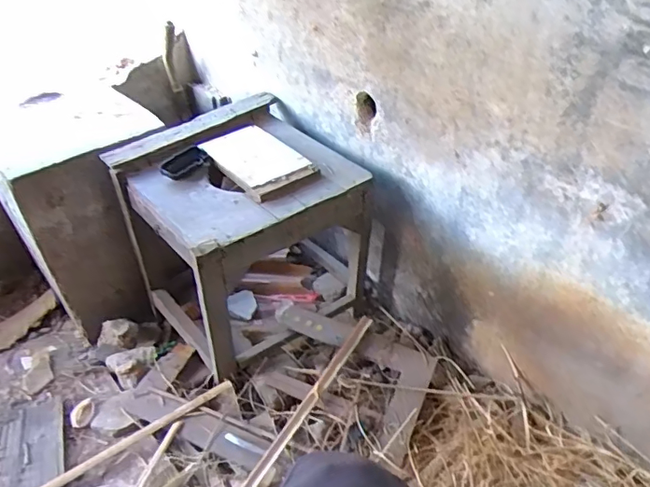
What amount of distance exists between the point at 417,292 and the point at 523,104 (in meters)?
0.565

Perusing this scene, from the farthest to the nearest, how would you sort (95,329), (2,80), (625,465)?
(95,329), (2,80), (625,465)

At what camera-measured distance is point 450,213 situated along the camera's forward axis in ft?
3.506

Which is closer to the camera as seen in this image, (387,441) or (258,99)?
(387,441)

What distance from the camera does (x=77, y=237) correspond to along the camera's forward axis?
119.1 centimetres

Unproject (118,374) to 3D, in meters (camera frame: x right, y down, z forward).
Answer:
(-0.472, 0.300, 1.218)

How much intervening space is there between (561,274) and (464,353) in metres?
0.366

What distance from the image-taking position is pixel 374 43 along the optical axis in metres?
1.057

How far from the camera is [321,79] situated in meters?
1.186

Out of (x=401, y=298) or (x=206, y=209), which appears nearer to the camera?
(x=206, y=209)

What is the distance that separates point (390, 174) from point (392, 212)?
0.099 metres

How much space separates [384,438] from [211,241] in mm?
529

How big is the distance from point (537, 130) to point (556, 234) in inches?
7.26

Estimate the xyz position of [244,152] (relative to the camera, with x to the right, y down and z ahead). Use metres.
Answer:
(-0.176, -0.198, 1.161)

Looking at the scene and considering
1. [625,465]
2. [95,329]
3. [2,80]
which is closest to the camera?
[625,465]

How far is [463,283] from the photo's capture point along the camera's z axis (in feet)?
3.829

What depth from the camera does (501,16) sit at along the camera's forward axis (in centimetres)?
81.7

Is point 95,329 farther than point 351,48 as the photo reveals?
Yes

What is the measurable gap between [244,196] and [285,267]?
462 millimetres

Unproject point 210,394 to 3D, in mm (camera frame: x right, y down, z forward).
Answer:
(-249, 328, 1160)

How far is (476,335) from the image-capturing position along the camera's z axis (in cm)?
115.8

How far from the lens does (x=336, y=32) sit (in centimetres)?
111.6

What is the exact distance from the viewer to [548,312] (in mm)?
1019
